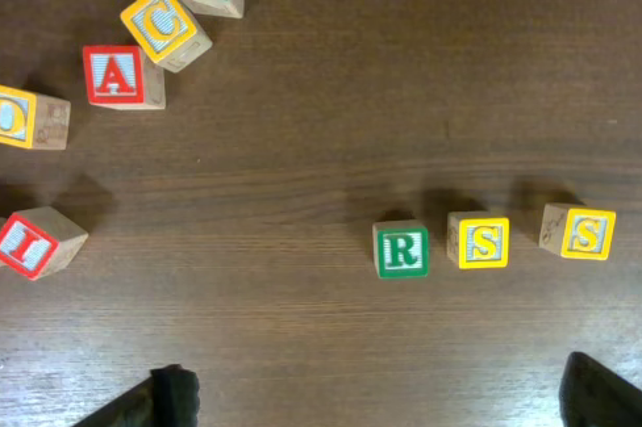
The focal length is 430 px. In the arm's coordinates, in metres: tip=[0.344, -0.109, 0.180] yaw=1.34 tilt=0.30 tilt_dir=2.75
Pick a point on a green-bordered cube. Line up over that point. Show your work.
Green-bordered cube: pixel (400, 237)
Spot straight below the gripper: (349, 242)
Gap right in the image: about 0.029 m
Gap up in the image: about 0.008 m
Image right, in the arm's axes = (cos(yaw), sin(yaw)) = (cos(1.34), sin(1.34)) = (0.229, 0.973)
Image up, in the arm's axes = (-sin(yaw), cos(yaw)) = (-0.973, 0.229)
Move = gap right * image right + gap up * image up = 0.029 * (0.229, 0.973) + 0.008 * (-0.973, 0.229) = (-0.001, 0.030) m
Target = tip + move = (0.344, -0.109) + (-0.001, 0.030) = (0.343, -0.079) m
Distance to move = sqrt((-0.001)^2 + 0.030^2) = 0.030 m
Lined up to begin with (within 0.02 m)? 0.030 >= 0.02, so no
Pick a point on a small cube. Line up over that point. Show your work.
Small cube: pixel (41, 238)
Spot straight below the gripper: (349, 242)
Gap right in the image: about -0.177 m
Gap up in the image: about 0.008 m
Image right, in the arm's axes = (cos(yaw), sin(yaw)) = (cos(1.34), sin(1.34)) = (0.229, 0.973)
Image up, in the arm's axes = (-sin(yaw), cos(yaw)) = (-0.973, 0.229)
Move = gap right * image right + gap up * image up = -0.177 * (0.229, 0.973) + 0.008 * (-0.973, 0.229) = (-0.048, -0.170) m
Target = tip + move = (0.344, -0.109) + (-0.048, -0.170) = (0.296, -0.279) m
Distance to move = sqrt((-0.048)^2 + (-0.170)^2) = 0.177 m
Lined up to begin with (within 0.02 m)? 0.177 >= 0.02, so no
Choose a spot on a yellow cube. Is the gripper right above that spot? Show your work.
Yellow cube: pixel (576, 231)
Spot straight below the gripper: (349, 242)
Gap right in the image: about 0.137 m
Gap up in the image: about 0.012 m
Image right, in the arm's axes = (cos(yaw), sin(yaw)) = (cos(1.34), sin(1.34)) = (0.229, 0.973)
Image up, in the arm's axes = (-sin(yaw), cos(yaw)) = (-0.973, 0.229)
Move = gap right * image right + gap up * image up = 0.137 * (0.229, 0.973) + 0.012 * (-0.973, 0.229) = (0.020, 0.136) m
Target = tip + move = (0.344, -0.109) + (0.020, 0.136) = (0.364, 0.027) m
Distance to move = sqrt(0.020^2 + 0.136^2) = 0.137 m
Lined up (within 0.02 m)? 0.137 >= 0.02, so no
